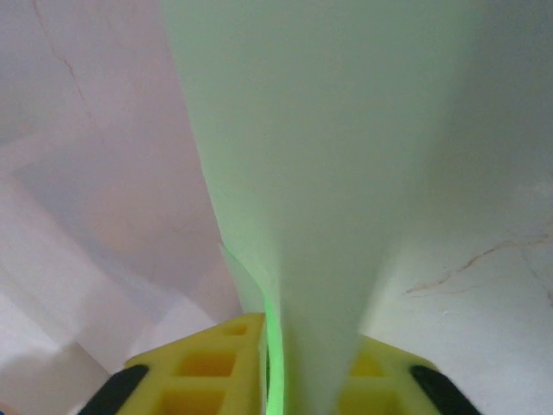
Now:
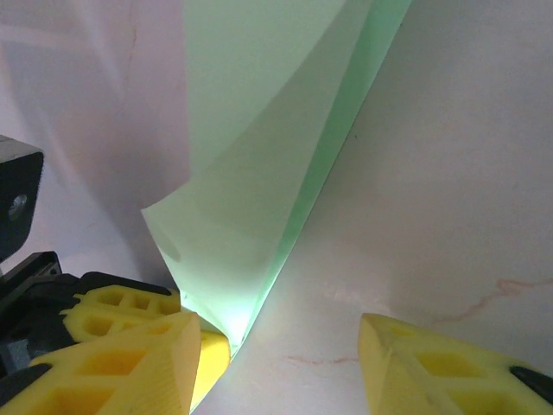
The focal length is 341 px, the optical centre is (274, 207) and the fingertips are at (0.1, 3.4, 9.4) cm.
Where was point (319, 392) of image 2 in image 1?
[465, 311]
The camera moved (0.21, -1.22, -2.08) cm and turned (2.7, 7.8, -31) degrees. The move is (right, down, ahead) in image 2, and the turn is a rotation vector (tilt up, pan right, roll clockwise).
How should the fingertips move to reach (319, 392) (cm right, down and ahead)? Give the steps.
In image 1: (465, 311)
Lens distortion: small, but there's too little parallax to triangulate reliably
Depth by eye ≈ 12.6 cm
Right of the camera = (x - centre x) * depth / focal length = (319 - 274) * 12.6 / 341 = 1.7 cm
Down from the camera = (y - centre y) * depth / focal length = (392 - 207) * 12.6 / 341 = 6.8 cm
Offset = (right, down, depth) - fingertips = (1.7, 6.8, 12.6) - (0.1, 3.4, 9.4) = (1.6, 3.4, 3.2) cm
Is that point where the fingertips would close? no
